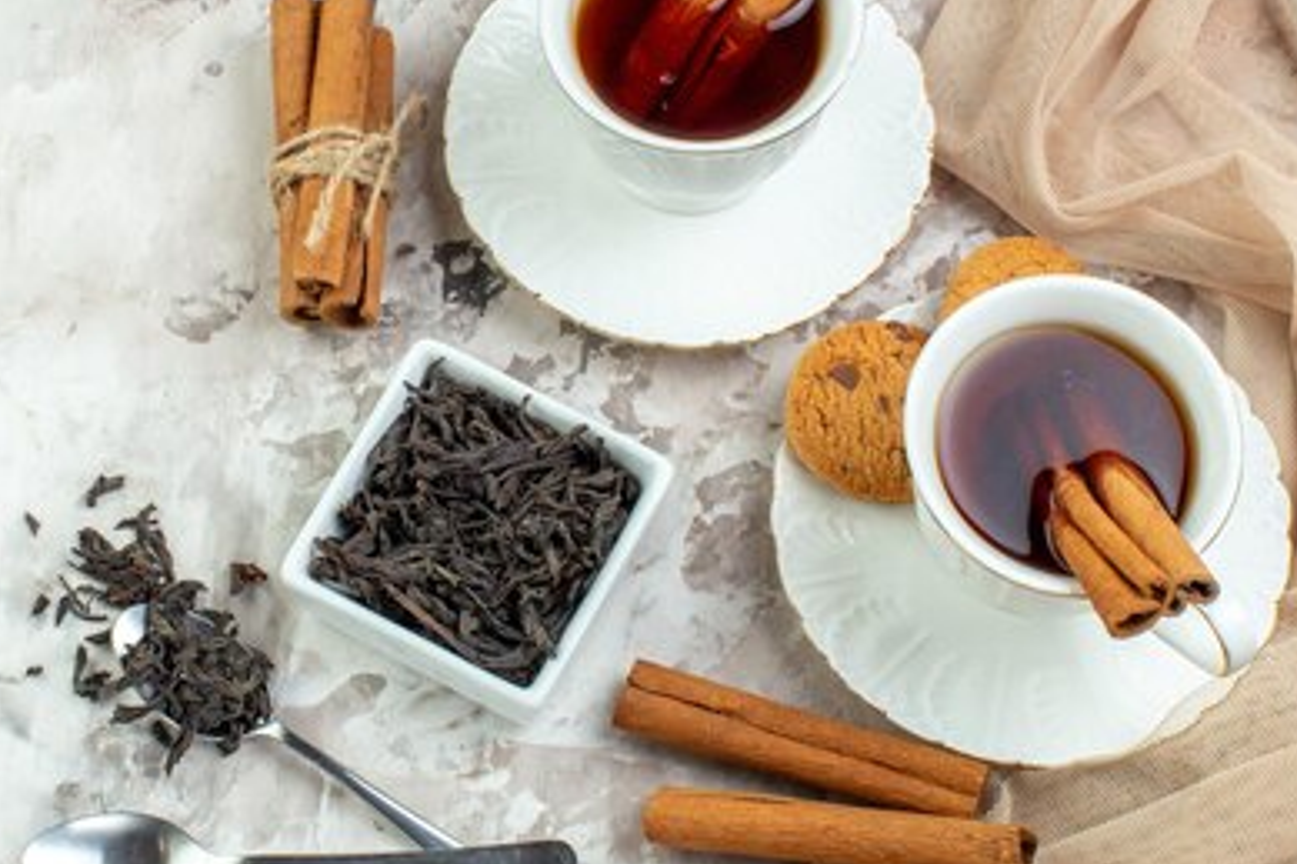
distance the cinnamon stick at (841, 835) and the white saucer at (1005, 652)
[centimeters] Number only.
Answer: 6.1
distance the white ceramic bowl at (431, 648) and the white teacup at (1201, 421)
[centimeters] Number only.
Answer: 19.8
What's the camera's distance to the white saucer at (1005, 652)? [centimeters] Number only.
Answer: 82.3
